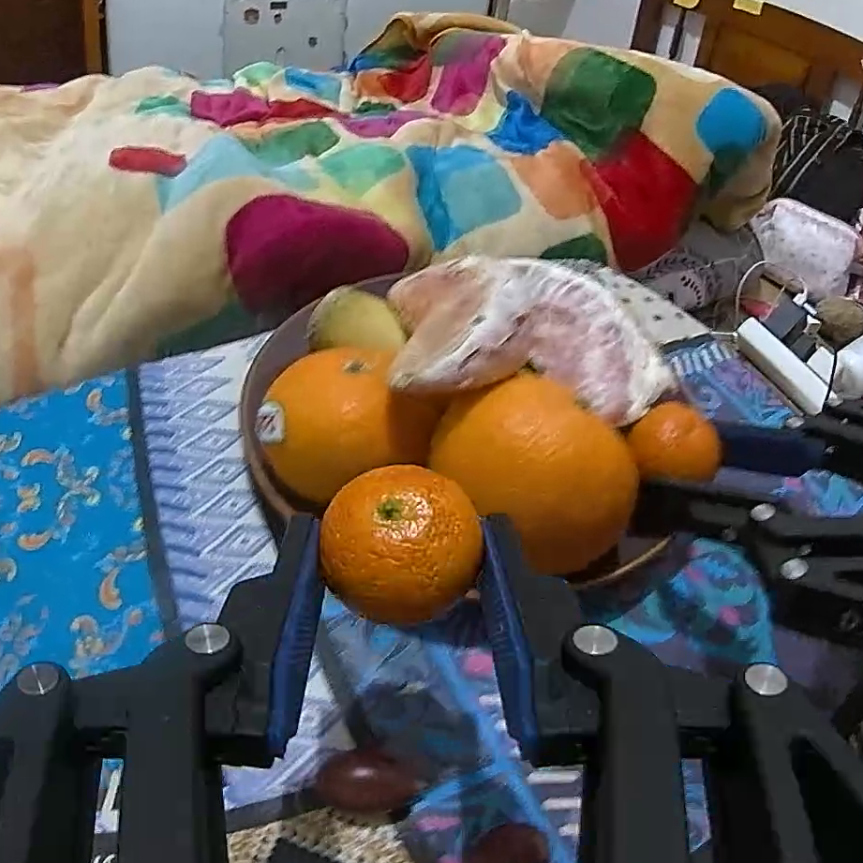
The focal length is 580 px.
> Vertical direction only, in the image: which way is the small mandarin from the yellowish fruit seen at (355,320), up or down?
down
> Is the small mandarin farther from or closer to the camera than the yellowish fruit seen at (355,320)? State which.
closer
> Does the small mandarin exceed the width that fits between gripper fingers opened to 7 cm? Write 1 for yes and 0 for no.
0
